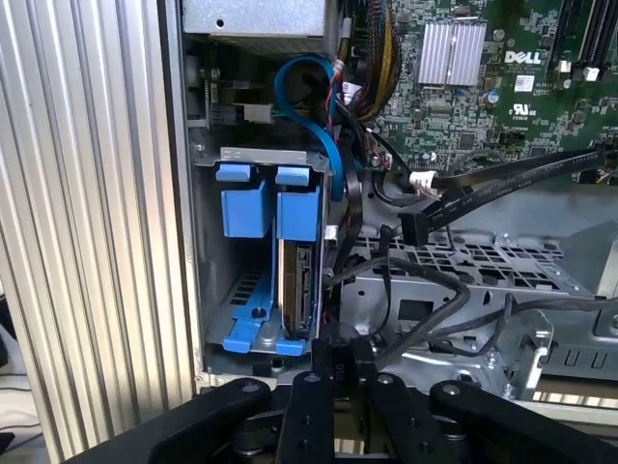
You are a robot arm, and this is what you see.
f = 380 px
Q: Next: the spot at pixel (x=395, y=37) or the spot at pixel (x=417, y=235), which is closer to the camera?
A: the spot at pixel (x=417, y=235)
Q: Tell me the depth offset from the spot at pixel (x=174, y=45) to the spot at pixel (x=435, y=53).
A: ~4.5 in
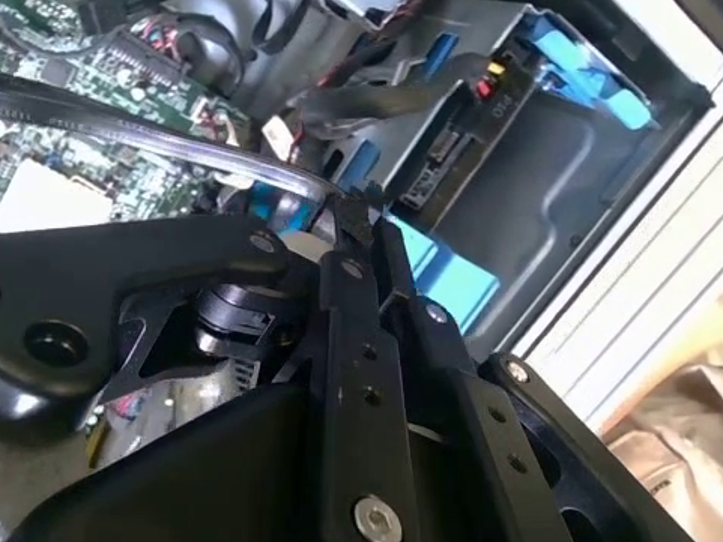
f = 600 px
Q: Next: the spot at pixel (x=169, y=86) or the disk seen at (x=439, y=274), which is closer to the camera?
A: the disk seen at (x=439, y=274)
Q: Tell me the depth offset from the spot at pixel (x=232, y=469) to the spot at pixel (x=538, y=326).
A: ~5.4 in
